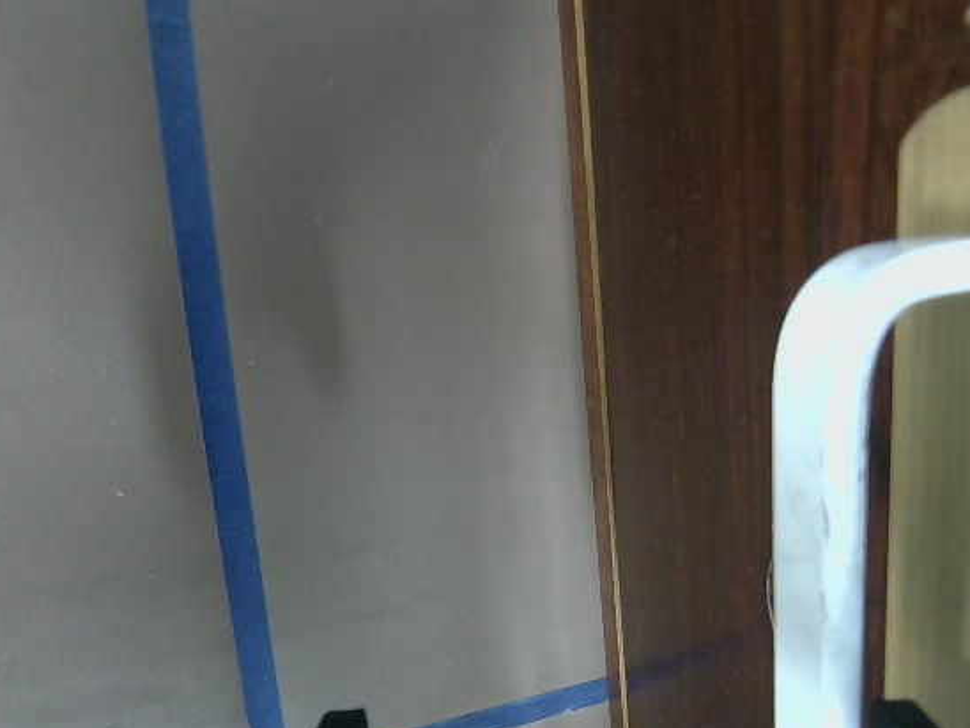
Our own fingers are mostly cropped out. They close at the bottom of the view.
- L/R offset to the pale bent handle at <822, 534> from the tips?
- Probably 2.7 cm right.
